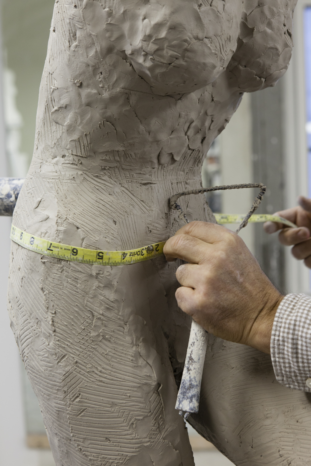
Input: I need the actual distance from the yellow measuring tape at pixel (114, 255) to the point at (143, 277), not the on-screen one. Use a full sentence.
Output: The yellow measuring tape at pixel (114, 255) and the point at (143, 277) are 44 millimeters apart.
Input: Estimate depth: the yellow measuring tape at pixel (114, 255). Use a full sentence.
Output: Relative to the camera, the yellow measuring tape at pixel (114, 255) sits at a depth of 614 millimeters.
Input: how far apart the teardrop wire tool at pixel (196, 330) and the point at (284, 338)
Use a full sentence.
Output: The actual distance between the teardrop wire tool at pixel (196, 330) and the point at (284, 338) is close to 89 millimeters.
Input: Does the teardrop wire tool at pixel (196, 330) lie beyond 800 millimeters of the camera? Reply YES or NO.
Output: NO
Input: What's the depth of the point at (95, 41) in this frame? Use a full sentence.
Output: The distance between the lens and the point at (95, 41) is 576 millimeters.
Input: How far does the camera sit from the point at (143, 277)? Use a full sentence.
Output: The z-distance from the camera to the point at (143, 277) is 635 millimeters.
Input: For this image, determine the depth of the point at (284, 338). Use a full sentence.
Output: Along the camera's viewing axis, the point at (284, 338) is 590 millimeters out.
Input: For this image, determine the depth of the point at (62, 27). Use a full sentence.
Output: From where the picture was taken, the point at (62, 27) is about 598 millimeters away.
